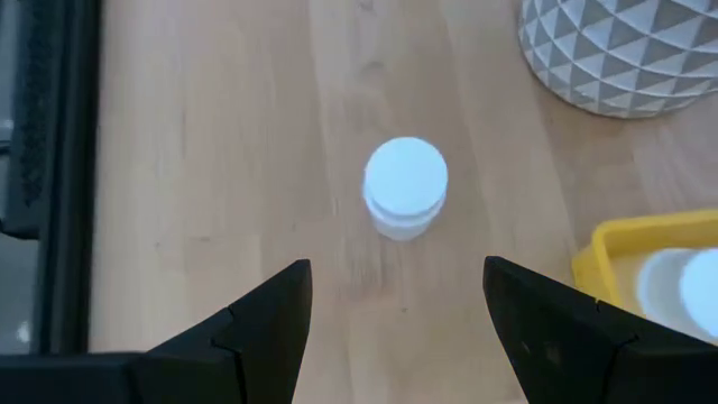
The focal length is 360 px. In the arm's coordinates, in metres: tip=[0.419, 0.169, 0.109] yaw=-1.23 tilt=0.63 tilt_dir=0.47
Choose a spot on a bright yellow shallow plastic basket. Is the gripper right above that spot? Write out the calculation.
Bright yellow shallow plastic basket: at (681, 230)
Spot straight below the gripper: (397, 289)
Offset right in the picture ≈ 0.129 m
Offset up in the picture ≈ 0.022 m
Picture right, in the arm's axes = (cos(yaw), sin(yaw)) = (cos(-1.23), sin(-1.23)) = (0.334, -0.942)
Picture up, in the arm's axes = (-sin(yaw), cos(yaw)) = (0.942, 0.334)
Move = offset right × picture right + offset up × picture up = 0.129 × (0.334, -0.942) + 0.022 × (0.942, 0.334) = (0.064, -0.114) m
Goal = tip + move = (0.419, 0.169) + (0.064, -0.114) = (0.483, 0.055) m
Length of the move = √(0.064² + (-0.114)²) = 0.131 m
Lined up (within 0.02 m)? 0.131 ≥ 0.02, so no
